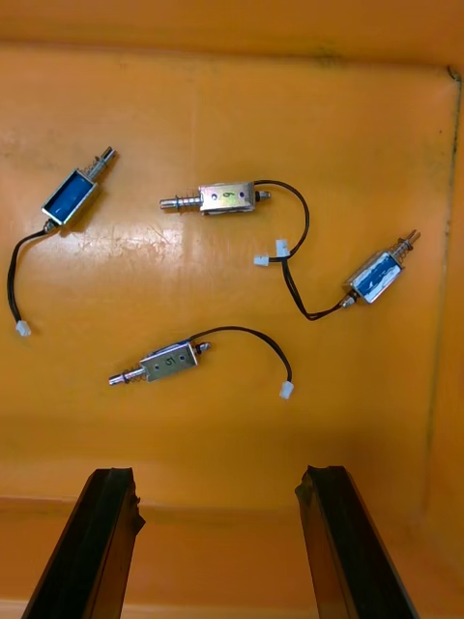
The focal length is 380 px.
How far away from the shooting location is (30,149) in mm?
218

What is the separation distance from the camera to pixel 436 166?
218 mm

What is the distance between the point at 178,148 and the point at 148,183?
0.087 feet

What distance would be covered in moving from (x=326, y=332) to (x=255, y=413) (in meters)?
0.064

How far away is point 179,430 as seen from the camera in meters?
0.227

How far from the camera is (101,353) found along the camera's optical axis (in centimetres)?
22.4

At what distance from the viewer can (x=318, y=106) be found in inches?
8.55

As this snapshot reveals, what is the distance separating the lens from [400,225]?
220 millimetres

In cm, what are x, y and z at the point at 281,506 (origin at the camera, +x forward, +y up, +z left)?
(22.9, -12.5, -3.6)

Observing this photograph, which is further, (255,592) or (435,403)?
(435,403)

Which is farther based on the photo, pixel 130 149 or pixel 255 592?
pixel 130 149

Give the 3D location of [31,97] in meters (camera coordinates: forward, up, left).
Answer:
(0.216, 0.117, 0.110)

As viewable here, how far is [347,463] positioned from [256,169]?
0.183 meters

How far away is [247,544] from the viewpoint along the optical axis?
20.5 centimetres

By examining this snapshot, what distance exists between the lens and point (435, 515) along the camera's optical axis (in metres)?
0.220

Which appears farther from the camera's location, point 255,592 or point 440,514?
point 440,514

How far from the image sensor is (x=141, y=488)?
8.99 inches

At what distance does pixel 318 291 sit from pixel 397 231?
0.190ft

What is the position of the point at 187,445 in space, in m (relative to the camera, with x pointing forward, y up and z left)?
(0.227, -0.087, 0.021)

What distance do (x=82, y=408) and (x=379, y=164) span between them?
0.741 feet

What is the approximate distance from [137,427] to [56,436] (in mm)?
50
